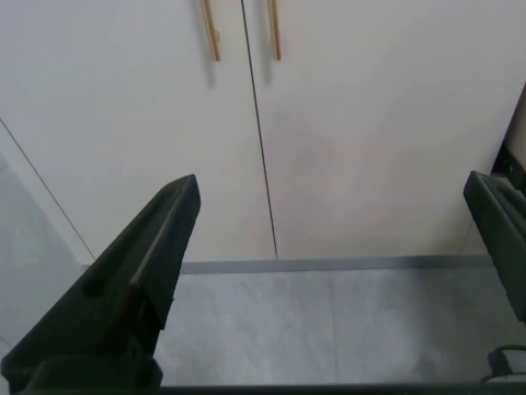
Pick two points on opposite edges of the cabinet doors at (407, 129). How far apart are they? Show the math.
Real span ≈ 38.3 cm
Edge pixels: (264, 129), (505, 129)
Apparent span = 505 - 264 = 241 px
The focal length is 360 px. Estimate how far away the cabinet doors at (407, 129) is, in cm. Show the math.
Distance = focal length × real span / apparent span = 360 × 38.3 / 241 = 57.2 cm
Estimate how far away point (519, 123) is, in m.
0.567
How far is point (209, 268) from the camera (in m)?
0.849
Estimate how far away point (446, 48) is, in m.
0.476
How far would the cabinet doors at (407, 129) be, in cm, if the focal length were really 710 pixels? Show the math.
Distance = focal length × real span / apparent span = 710 × 38.3 / 241 = 112.8 cm
